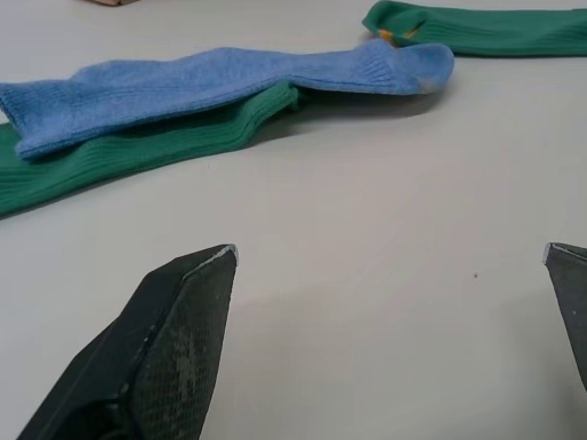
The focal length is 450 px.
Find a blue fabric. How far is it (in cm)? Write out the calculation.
Location: (110, 96)
Edge pixels: (10, 120), (445, 46)
Apparent size = √((445 − 10)² + (120 − 46)²) = 441 px
Physical size ≈ 20.1 cm
Distance = focal length × physical size / apparent size = 450 × 20.1 / 441 = 20.5 cm
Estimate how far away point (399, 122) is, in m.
0.21
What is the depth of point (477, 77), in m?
0.24
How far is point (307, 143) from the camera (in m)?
0.20
